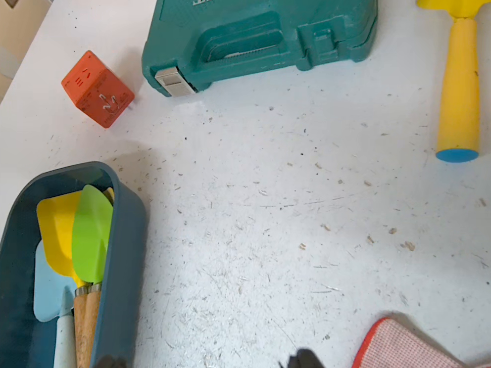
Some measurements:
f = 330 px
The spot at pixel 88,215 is 4 centimeters above the table.
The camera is 28 centimeters above the table.
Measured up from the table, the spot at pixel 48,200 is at 5 centimeters.
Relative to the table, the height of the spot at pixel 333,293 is 0 centimeters.
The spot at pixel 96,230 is 3 centimeters above the table.
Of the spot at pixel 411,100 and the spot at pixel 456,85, the spot at pixel 411,100 is lower.
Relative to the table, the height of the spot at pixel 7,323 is 4 centimeters.
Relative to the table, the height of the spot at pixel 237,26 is 4 centimeters.
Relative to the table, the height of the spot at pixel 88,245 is 3 centimeters.
